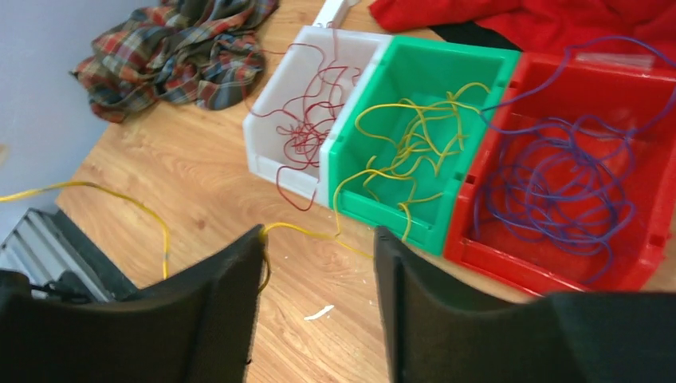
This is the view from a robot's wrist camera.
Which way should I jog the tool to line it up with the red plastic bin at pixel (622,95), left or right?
right
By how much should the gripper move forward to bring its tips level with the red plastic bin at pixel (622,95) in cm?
approx. 14.0 centimeters
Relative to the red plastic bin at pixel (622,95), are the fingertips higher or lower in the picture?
lower
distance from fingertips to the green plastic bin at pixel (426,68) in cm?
approx. 26.2 centimeters
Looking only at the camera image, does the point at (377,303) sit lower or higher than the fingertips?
lower
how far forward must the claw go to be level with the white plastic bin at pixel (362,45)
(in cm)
approx. 27.1 centimeters
